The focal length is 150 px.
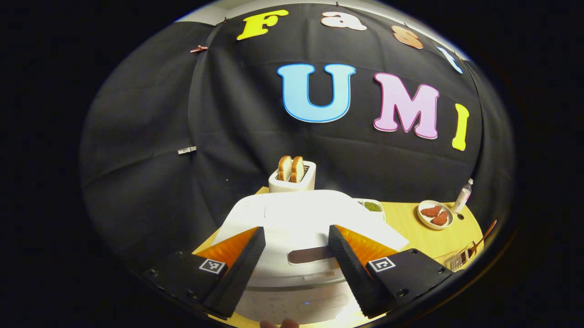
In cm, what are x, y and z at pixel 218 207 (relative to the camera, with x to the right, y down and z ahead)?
(-45.6, 28.0, 77.3)

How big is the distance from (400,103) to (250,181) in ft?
2.688

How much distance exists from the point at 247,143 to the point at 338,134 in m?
0.408

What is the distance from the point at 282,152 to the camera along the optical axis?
2.084 ft

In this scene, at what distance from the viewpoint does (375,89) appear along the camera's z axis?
17.54 inches

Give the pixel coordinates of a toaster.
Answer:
(292,180)

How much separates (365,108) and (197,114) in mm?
806

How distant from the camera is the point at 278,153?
2.101ft

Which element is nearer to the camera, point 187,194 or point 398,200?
point 398,200

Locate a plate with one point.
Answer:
(435, 213)

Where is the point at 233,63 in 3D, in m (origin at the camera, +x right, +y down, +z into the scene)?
(-0.301, -0.592, 0.506)

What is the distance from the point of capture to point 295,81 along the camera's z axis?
1.685 ft

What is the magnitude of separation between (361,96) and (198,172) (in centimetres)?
90.4

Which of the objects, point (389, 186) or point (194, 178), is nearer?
point (389, 186)

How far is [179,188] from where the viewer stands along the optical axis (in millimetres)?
587

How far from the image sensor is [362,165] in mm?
566

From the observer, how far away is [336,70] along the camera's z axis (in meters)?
0.459

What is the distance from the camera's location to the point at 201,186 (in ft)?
2.345

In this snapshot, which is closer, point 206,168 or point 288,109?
point 288,109
